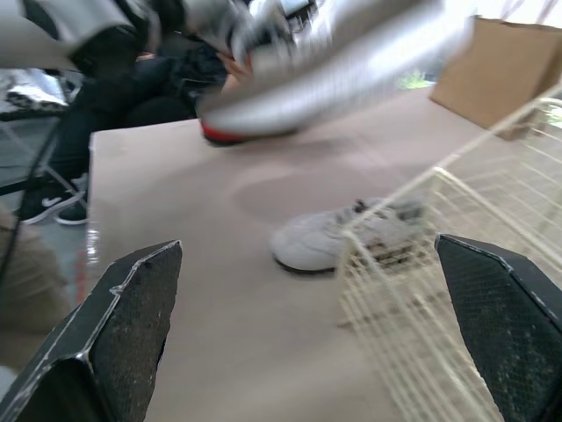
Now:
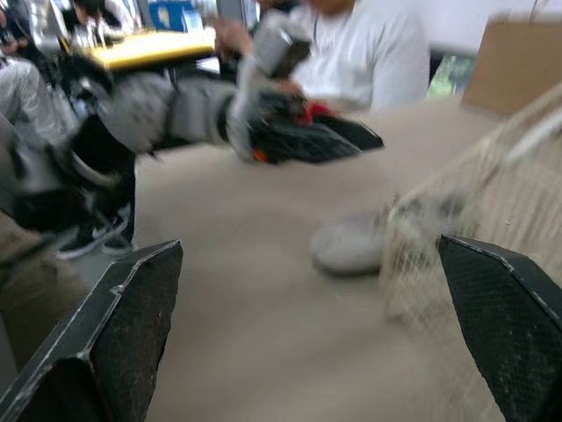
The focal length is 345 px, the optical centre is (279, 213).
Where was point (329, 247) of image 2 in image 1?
[288, 248]
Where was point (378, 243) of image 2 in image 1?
[336, 248]
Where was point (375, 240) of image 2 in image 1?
[333, 245]
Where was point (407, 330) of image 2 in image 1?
[358, 335]
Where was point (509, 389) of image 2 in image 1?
on the gripper
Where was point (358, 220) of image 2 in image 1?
[319, 222]
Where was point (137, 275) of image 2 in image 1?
on the gripper
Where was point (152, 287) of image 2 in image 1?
on the gripper
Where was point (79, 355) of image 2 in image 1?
on the gripper
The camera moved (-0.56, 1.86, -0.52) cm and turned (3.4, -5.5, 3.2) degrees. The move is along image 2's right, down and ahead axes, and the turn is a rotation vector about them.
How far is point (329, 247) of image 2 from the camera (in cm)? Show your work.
Match in image 1: (288, 248)
Lens distortion: small
With the camera's turn undone = (288, 248) rotated by (-3.4, 5.5, -3.2) degrees = (324, 268)
Shift in y = 268 − 247 = 21 px
Pixels from centre = 268 − 213 = 55 px
Depth = (focal length × move down − pixels from centre × move ahead) / shift = (345 × 1.86 − 55 × (-0.52)) / 21 = (641.7 − (-28.6)) / 21 = 670.3 / 21 = 31.9 cm
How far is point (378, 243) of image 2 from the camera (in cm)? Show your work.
Match in image 1: (336, 248)
Lens distortion: small
With the camera's turn undone = (336, 248) rotated by (-3.4, 5.5, -3.2) degrees = (374, 266)
Shift in y = 266 − 243 = 23 px
Pixels from centre = 266 − 213 = 53 px
Depth = (focal length × move down − pixels from centre × move ahead) / shift = (345 × 1.86 − 53 × (-0.52)) / 23 = (641.7 − (-27.56)) / 23 = 669.26 / 23 = 29.1 cm
